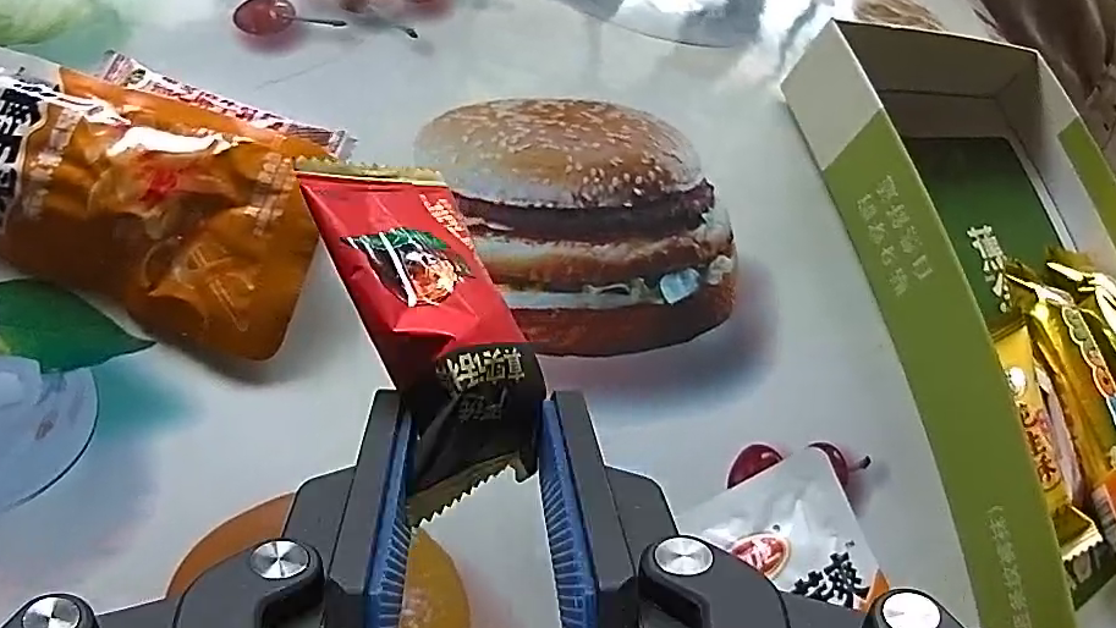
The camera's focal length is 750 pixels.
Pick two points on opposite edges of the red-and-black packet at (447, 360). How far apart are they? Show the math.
Actual size ≈ 5.6 cm
Edge pixels: (383, 168), (486, 477)
Size in the image = √((486 - 383)² + (477 - 168)²) = 326 px
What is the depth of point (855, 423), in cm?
18.8
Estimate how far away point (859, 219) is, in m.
0.22
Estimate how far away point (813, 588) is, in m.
0.16
